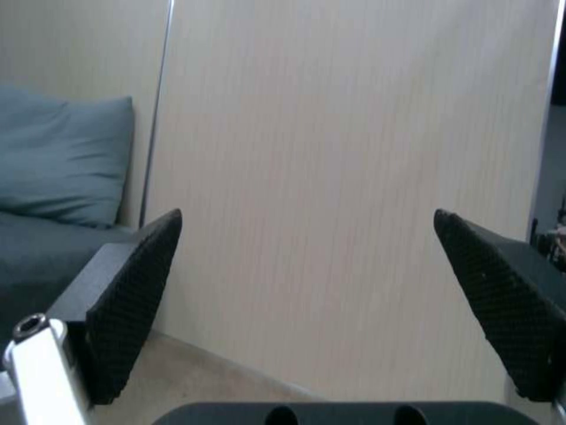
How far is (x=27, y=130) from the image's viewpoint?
99.9 cm

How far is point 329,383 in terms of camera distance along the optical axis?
95.8 cm

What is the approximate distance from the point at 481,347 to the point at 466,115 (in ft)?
1.65

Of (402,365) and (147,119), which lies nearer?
(402,365)

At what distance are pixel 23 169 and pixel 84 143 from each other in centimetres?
18.6

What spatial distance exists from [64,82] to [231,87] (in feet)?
2.68

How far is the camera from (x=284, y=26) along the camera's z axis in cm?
97.7

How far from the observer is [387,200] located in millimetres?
893

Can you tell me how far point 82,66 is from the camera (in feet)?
4.05

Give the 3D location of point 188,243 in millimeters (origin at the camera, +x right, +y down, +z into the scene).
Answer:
(-365, 85, 1105)

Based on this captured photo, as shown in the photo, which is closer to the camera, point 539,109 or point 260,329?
point 539,109

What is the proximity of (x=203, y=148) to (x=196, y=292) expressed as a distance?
1.349ft

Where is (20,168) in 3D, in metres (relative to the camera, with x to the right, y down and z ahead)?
(-0.866, -0.113, 0.939)

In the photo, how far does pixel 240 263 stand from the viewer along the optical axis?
1.04m

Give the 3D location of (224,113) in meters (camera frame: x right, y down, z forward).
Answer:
(-0.219, -0.277, 1.052)

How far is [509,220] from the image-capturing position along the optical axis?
0.80m

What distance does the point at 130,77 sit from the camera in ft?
3.83

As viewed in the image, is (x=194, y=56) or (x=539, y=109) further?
(x=194, y=56)

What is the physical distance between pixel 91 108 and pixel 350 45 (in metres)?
0.97

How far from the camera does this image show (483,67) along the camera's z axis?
80.4 centimetres

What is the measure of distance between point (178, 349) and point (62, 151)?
673mm
